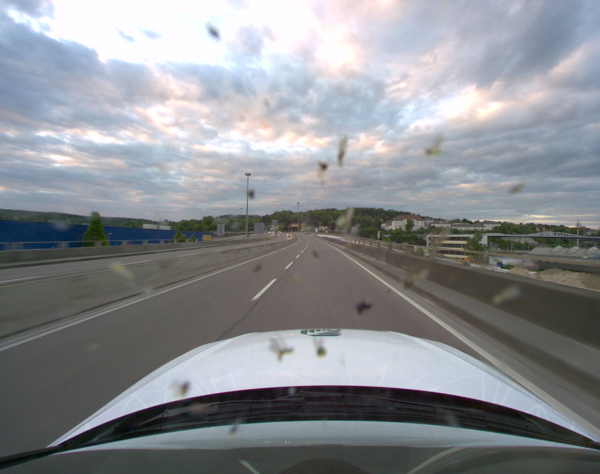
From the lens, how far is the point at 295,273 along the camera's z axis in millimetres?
10249

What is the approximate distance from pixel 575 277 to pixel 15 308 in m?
81.1

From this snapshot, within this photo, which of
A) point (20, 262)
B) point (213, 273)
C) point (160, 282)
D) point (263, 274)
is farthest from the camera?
point (20, 262)

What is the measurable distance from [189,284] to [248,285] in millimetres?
2005

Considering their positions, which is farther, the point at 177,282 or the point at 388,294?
the point at 177,282

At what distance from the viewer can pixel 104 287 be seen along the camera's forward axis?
697 cm

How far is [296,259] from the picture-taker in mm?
16428

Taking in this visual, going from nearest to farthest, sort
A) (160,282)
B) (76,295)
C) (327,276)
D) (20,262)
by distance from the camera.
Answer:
(76,295), (160,282), (327,276), (20,262)

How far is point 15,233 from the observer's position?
46633 mm

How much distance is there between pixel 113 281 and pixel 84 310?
1.83 meters

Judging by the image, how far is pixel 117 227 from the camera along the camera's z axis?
239ft

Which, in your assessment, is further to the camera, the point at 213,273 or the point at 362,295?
the point at 213,273

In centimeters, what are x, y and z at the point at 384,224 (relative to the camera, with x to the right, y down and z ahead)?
(2046, -300, 5798)

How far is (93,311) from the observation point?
5.53 meters

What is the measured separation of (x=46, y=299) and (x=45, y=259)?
12654 mm

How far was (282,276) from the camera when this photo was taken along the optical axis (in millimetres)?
9612

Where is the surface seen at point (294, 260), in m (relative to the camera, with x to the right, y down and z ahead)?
(-0.25, 1.49, 15.78)

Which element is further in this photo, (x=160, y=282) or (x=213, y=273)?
(x=213, y=273)

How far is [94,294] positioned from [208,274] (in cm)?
432

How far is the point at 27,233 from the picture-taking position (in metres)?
48.5

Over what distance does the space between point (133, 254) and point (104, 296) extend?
624 inches

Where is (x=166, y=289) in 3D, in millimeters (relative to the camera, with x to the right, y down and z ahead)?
(-3975, 1551, 7820)

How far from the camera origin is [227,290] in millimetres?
7380
